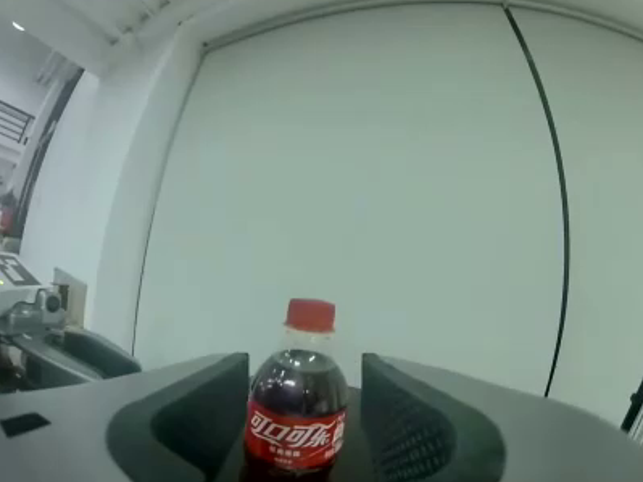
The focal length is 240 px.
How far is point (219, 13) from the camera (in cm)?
108.5
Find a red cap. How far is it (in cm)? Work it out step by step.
Location: (308, 315)
Edge pixels: (288, 313), (334, 318)
Size in pixels = √((334 - 288)² + (318 - 313)²) = 46 px
Real size ≈ 2.7 cm
Distance from the camera = focal length × real size / size in pixels = 240 × 2.7 / 46 = 14.1 cm
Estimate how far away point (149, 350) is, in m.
0.991
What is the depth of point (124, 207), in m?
1.017
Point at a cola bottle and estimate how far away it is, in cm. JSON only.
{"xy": [297, 392], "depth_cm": 11.6}
